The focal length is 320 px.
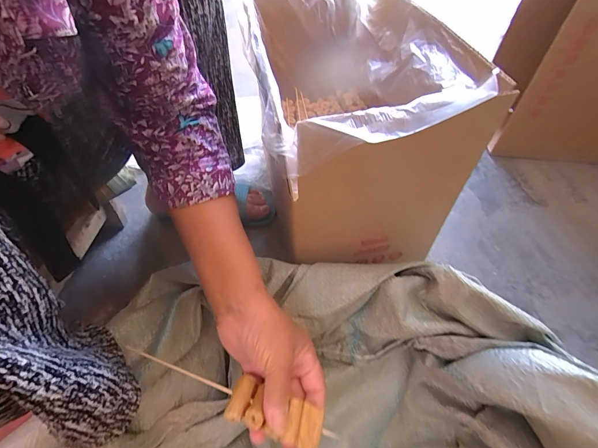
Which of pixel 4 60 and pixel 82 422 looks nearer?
pixel 4 60

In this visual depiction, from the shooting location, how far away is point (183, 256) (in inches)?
23.84

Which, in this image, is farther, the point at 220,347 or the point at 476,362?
the point at 220,347

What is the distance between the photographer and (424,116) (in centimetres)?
24.2

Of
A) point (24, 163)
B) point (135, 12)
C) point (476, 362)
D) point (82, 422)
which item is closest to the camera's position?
point (135, 12)

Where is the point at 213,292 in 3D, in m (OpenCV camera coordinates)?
(-0.084, 0.066, 0.309)

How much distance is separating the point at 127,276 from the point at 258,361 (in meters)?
0.368

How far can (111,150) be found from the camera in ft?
1.281

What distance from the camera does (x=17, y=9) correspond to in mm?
137

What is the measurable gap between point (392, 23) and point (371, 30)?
4.3 centimetres

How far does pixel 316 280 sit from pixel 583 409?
9.28 inches

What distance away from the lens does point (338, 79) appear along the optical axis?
1.951 ft

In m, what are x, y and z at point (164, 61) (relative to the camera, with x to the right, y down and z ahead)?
(-0.115, -0.138, 0.258)

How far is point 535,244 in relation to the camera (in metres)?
0.596

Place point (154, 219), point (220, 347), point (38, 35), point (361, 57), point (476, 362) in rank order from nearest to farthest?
1. point (38, 35)
2. point (476, 362)
3. point (220, 347)
4. point (361, 57)
5. point (154, 219)

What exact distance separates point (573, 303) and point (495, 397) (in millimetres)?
320

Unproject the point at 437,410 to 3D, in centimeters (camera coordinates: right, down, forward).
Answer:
(16.1, 21.9, 40.5)

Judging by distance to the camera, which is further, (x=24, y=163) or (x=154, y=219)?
(x=154, y=219)

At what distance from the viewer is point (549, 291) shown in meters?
0.536

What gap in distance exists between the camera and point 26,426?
0.310 metres

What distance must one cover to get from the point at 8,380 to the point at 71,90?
217 millimetres

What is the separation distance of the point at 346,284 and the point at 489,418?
21.8cm

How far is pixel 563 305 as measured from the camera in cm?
52.6
